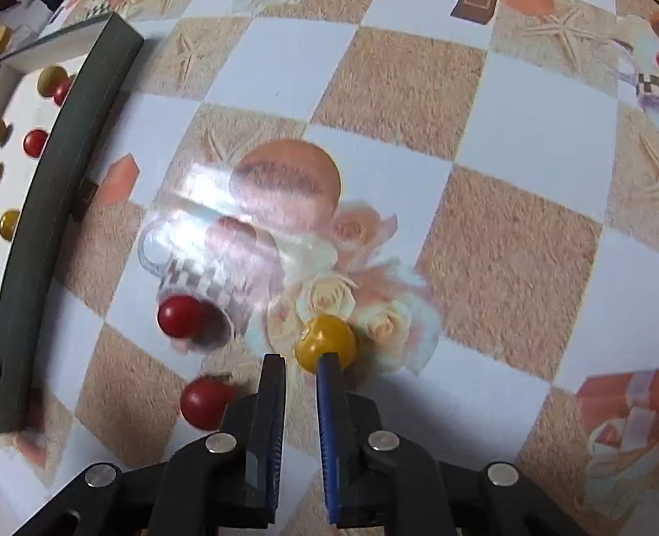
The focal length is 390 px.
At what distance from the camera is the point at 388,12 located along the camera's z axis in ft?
0.554

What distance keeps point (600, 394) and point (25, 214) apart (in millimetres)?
290

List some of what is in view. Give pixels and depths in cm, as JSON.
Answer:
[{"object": "yellow fruit", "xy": [325, 341], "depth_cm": 13.4}]

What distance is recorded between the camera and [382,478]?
2.95 inches

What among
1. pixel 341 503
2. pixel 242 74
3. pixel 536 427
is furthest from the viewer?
pixel 242 74

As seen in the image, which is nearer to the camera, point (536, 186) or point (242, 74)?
point (536, 186)

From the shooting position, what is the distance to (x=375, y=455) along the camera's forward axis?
78 millimetres

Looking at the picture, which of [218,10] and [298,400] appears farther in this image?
[218,10]

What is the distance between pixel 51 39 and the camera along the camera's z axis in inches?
8.64

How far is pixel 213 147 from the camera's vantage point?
0.591ft

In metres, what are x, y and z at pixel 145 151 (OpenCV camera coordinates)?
(-0.101, -0.065, 0.194)

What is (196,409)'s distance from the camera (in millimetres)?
137

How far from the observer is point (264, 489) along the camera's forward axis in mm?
71

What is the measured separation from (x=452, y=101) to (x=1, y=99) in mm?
414

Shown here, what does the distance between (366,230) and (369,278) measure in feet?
0.062

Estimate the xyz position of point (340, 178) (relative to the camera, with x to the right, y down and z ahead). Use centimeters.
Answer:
(0.5, -3.6, 15.8)

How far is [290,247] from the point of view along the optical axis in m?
0.159

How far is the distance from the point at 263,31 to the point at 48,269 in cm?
19.2
